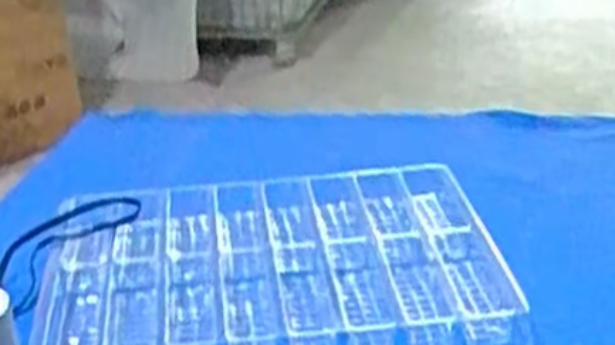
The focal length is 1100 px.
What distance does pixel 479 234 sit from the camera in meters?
1.090

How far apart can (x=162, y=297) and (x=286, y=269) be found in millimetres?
127

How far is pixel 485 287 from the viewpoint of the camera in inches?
42.81

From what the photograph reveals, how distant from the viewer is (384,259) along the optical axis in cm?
111.5

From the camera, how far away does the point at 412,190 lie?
1275 mm

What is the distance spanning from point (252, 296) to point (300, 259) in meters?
0.066

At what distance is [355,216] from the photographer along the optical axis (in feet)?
3.945

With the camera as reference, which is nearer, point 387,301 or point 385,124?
point 387,301

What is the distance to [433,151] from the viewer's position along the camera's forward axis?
1.477 meters

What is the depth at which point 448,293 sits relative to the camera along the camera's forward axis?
107.5 centimetres

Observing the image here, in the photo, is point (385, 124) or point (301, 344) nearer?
point (301, 344)

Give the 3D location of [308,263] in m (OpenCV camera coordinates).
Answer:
(0.002, 0.090, 1.083)

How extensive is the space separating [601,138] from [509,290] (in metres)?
0.400

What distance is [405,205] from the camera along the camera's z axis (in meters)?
1.214

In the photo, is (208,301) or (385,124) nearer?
(208,301)

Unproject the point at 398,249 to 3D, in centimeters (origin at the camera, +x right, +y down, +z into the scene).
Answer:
(9.4, 7.9, 113.6)

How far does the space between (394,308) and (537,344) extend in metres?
0.144

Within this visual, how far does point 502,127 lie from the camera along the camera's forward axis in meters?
1.415

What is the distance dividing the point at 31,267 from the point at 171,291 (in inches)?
5.70

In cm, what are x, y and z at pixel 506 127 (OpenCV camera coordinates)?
(25.5, -5.8, 141.1)

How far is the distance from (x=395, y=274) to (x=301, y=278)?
4.06 inches
